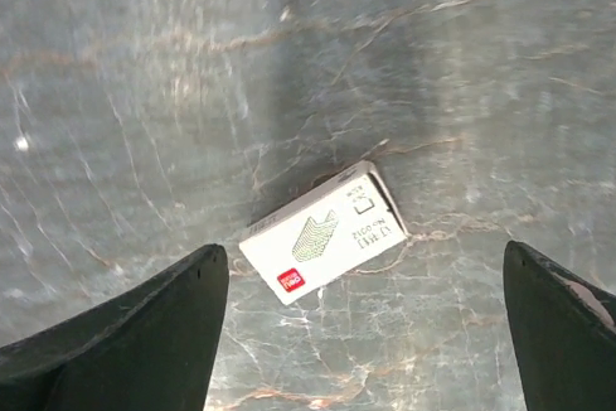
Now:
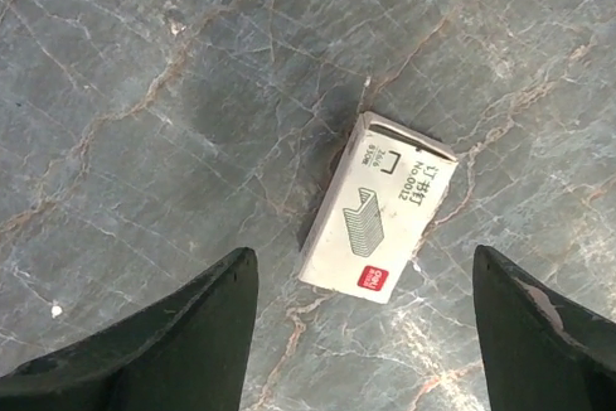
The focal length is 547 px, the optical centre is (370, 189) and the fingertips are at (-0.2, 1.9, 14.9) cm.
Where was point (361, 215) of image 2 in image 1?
[317, 229]
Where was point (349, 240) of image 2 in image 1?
[296, 240]
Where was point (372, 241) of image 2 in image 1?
[310, 253]
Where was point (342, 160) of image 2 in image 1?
[328, 182]
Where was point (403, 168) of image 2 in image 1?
[370, 216]
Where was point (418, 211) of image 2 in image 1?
[358, 252]
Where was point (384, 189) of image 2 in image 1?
[346, 222]
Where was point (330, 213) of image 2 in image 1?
[297, 213]
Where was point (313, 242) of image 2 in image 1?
[267, 225]
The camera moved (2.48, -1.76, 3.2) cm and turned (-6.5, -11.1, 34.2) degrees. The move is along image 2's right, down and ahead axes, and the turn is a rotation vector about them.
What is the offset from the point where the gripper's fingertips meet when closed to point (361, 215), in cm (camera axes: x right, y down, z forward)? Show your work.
Match in image 1: (317, 229)
Lens distortion: small
Without the rotation = (317, 229) rotated by (6.5, 11.1, -34.2) degrees = (431, 162)
Parallax in x = 431 - 361 = 70 px
Pixels from centre = 431 - 370 = 61 px
Depth = (focal length * move right - pixels from centre * move ahead) / parallax = (547 * 2.48 - 61 * 3.2) / 70 = (1356.56 - 195.2) / 70 = 1161.36 / 70 = 16.6 cm
Right of the camera = (x - centre x) * depth / focal length = (361 - 370) * 16.6 / 547 = -0.3 cm
Down from the camera = (y - centre y) * depth / focal length = (215 - 189) * 16.6 / 547 = 0.8 cm
Offset = (right, down, depth) - fingertips = (-0.3, 0.8, 16.6) - (-0.2, 1.9, 14.9) = (-0.1, -1.1, 1.7) cm
If I closed now, would that point be between the fingertips? no
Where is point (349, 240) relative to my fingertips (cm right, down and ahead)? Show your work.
Match in image 1: (296, 240)
Lens distortion: small
Without the rotation = (296, 240) rotated by (6.5, 11.1, -34.2) degrees = (420, 183)
Parallax in x = 420 - 349 = 71 px
Pixels from centre = 420 - 370 = 50 px
Depth = (focal length * move right - pixels from centre * move ahead) / parallax = (547 * 2.48 - 50 * 3.2) / 71 = (1356.56 - 160) / 71 = 1196.56 / 71 = 16.9 cm
Right of the camera = (x - centre x) * depth / focal length = (349 - 370) * 16.9 / 547 = -0.6 cm
Down from the camera = (y - centre y) * depth / focal length = (240 - 189) * 16.9 / 547 = 1.6 cm
Offset = (right, down, depth) - fingertips = (-0.6, 1.6, 16.9) - (-0.2, 1.9, 14.9) = (-0.4, -0.3, 2.0) cm
If I closed now, would that point be between the fingertips? maybe
